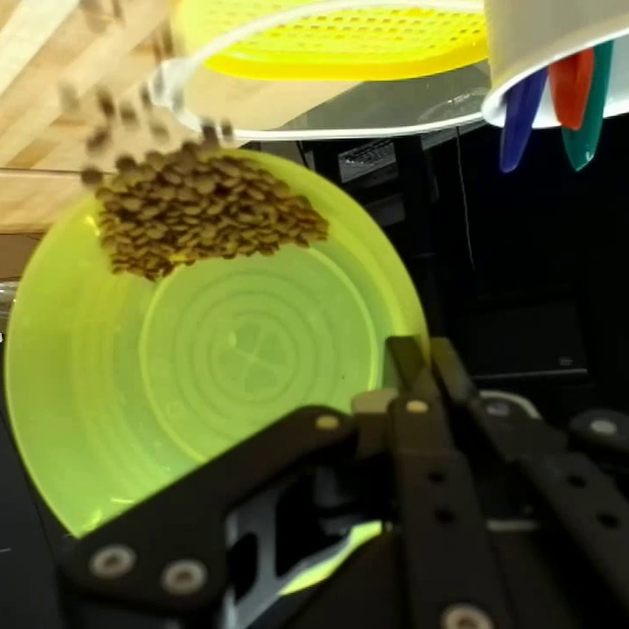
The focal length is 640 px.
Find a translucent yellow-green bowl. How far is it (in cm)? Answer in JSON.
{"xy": [155, 368], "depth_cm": 20.1}
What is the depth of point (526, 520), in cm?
10.1
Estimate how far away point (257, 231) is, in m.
0.193
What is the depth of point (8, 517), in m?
5.042
